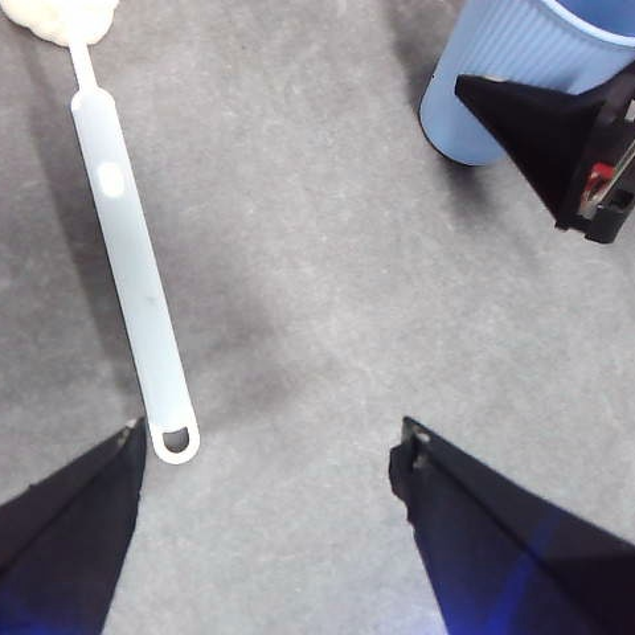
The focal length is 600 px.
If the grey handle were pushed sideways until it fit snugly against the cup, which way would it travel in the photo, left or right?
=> right
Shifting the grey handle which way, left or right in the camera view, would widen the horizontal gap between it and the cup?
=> left
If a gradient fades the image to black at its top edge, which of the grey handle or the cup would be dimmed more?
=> the cup
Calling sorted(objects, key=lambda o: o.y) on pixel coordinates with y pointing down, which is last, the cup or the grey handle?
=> the grey handle
